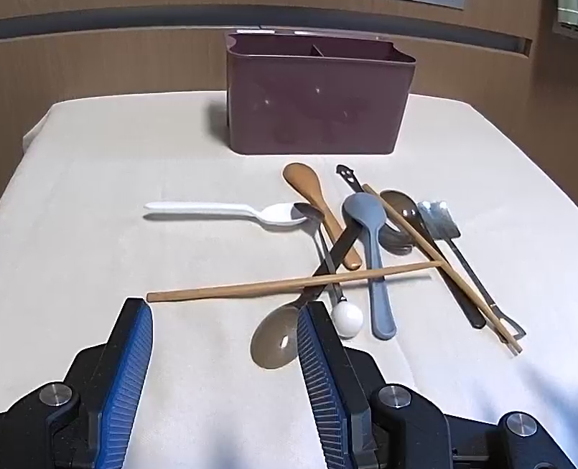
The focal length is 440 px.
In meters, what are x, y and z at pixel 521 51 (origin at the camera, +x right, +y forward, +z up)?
(0.392, 0.606, 0.283)

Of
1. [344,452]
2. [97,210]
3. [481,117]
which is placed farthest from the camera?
[481,117]

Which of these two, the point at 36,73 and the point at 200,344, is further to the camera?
the point at 36,73

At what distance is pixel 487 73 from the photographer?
0.61 m

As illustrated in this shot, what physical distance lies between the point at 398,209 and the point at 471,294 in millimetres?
112

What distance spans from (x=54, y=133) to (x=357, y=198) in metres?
0.34

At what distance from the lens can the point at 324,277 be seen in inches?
11.84

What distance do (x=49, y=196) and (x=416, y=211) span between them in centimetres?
32.8

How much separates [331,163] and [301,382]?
25.0 centimetres

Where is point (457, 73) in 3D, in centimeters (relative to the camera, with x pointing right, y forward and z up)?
(26.2, 60.2, 23.3)

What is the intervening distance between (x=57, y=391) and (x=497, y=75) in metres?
0.72

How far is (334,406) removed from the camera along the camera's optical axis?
83 mm

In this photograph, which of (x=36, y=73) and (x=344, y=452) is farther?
(x=36, y=73)

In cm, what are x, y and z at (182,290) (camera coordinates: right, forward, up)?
(-7.0, 28.4, -3.8)

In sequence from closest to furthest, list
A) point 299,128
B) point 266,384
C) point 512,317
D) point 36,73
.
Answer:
1. point 266,384
2. point 512,317
3. point 299,128
4. point 36,73

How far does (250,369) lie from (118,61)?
432mm

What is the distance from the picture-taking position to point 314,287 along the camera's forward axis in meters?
0.30

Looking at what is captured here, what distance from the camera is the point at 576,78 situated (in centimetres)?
64.7

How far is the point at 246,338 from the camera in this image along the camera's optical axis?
26.5 cm

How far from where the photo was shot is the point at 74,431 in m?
0.07

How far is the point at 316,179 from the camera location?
0.41 m

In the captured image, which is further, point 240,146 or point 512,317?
point 240,146

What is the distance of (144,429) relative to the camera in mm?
207
